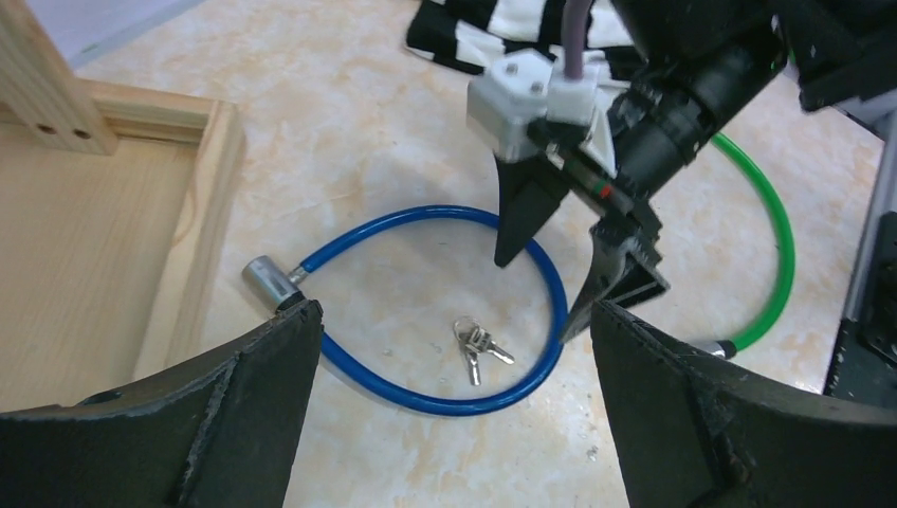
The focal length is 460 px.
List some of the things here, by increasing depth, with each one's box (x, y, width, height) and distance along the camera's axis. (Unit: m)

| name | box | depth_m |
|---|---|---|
| blue cable lock | [244, 205, 324, 212] | 0.327 |
| wooden tray | [0, 0, 244, 412] | 0.346 |
| silver key | [462, 348, 19, 38] | 0.361 |
| silver key | [459, 326, 56, 39] | 0.367 |
| black and white checkered cloth | [406, 0, 237, 81] | 0.488 |

